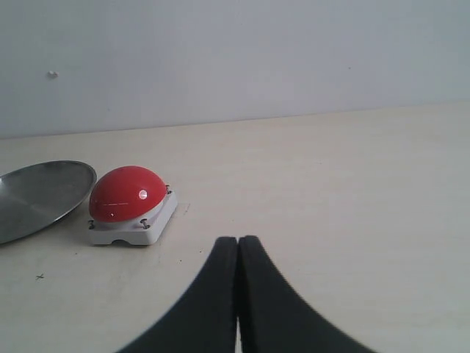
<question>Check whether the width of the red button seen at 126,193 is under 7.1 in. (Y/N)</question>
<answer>Y</answer>
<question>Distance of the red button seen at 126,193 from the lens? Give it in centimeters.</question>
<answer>41.3</answer>
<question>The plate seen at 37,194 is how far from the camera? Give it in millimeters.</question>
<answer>558</answer>
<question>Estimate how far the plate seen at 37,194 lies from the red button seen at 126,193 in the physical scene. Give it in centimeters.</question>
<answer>23.0</answer>
